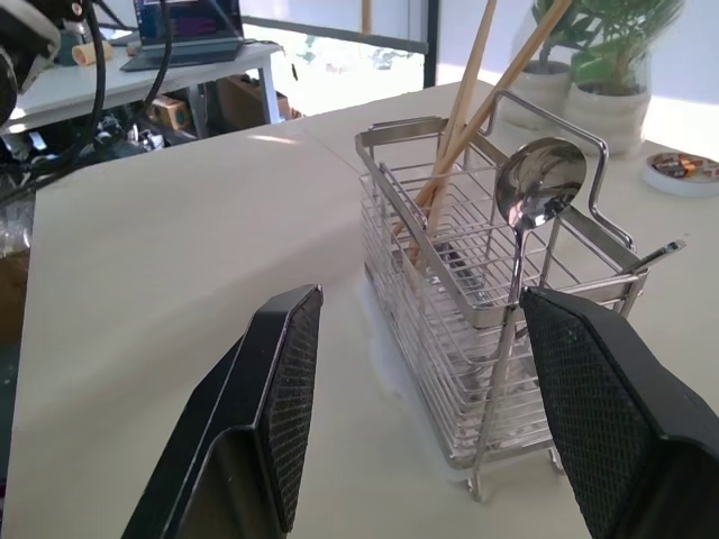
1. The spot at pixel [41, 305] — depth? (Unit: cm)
41.1 cm.
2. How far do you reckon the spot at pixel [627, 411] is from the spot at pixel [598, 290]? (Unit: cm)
15.1 cm.
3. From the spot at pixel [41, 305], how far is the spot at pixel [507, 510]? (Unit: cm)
42.6 cm.
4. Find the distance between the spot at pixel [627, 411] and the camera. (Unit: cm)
6.2 cm.
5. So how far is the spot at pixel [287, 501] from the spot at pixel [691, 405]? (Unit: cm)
5.9 cm.
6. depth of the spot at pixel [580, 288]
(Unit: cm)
19.2 cm.
